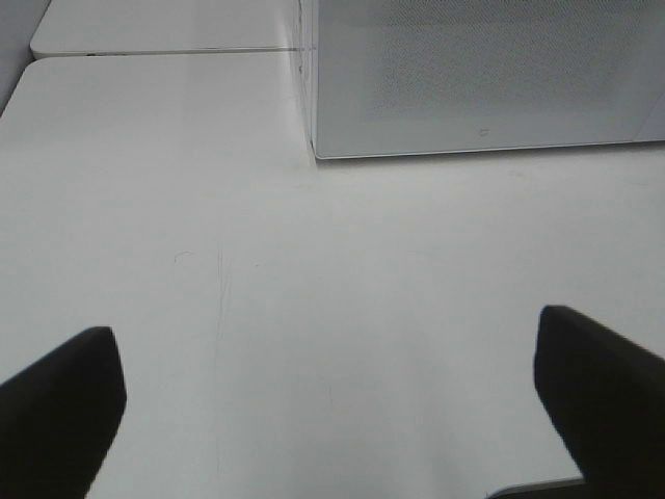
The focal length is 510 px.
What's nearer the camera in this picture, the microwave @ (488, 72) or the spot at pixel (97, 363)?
spot at pixel (97, 363)
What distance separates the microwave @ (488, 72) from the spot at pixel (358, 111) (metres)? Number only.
0.123
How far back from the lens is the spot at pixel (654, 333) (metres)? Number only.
0.415
